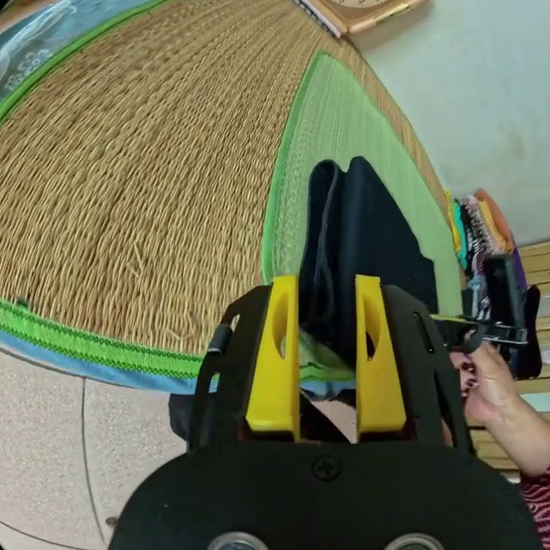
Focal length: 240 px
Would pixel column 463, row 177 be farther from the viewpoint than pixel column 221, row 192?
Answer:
Yes
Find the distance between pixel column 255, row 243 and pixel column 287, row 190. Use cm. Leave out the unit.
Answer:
8.8
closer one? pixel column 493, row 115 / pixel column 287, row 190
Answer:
pixel column 287, row 190
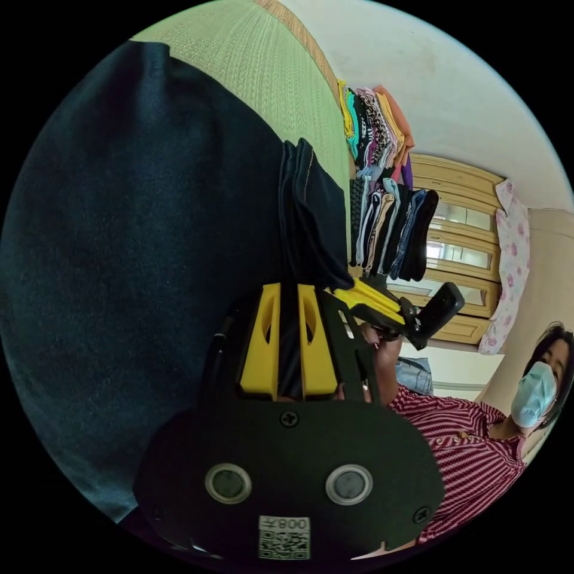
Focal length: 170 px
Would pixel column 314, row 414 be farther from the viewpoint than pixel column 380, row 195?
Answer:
No
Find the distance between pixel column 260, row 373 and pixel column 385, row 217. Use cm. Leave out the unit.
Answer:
74.3
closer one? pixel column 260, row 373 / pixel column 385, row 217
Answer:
pixel column 260, row 373
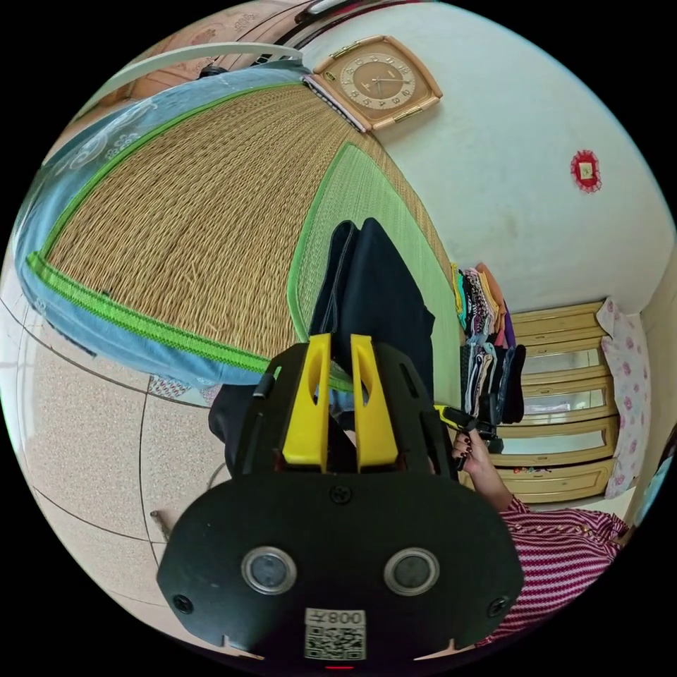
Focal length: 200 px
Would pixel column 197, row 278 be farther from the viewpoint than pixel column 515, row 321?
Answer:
No
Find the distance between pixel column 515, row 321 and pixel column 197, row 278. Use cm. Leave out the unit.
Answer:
205.9
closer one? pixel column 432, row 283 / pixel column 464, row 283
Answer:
pixel column 432, row 283
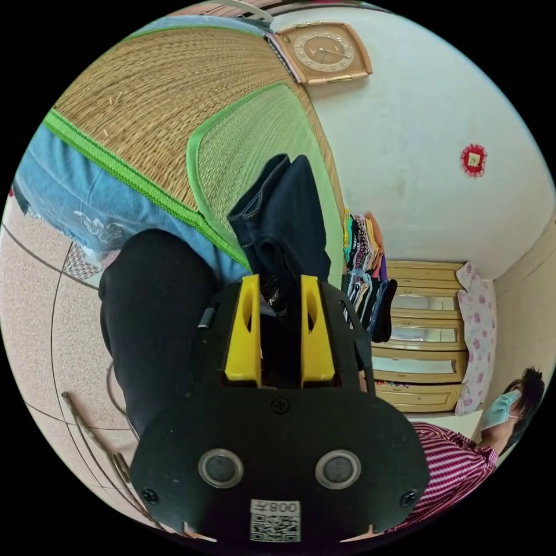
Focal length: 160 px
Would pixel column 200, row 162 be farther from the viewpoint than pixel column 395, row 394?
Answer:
No
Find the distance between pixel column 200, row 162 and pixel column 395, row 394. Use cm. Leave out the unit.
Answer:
210.4
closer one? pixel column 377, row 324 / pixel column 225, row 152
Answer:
pixel column 225, row 152
